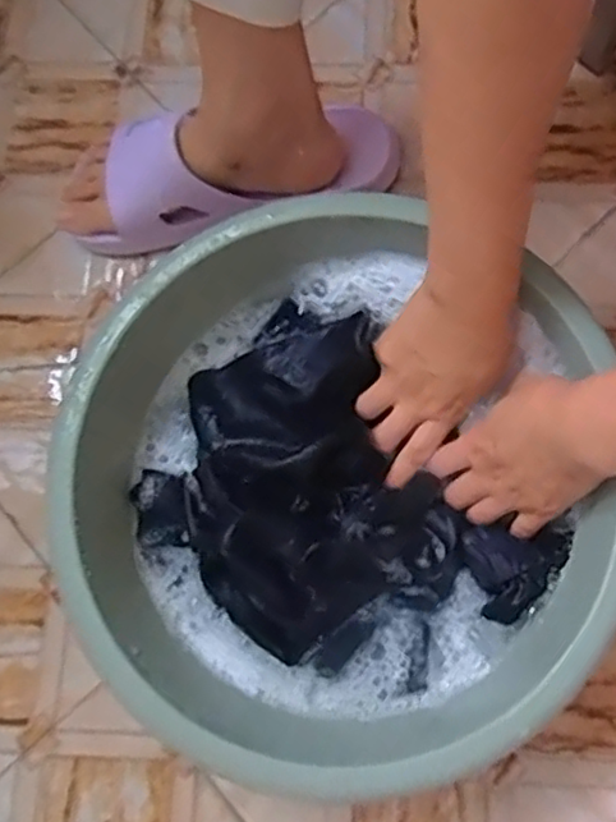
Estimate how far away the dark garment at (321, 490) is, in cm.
49.6
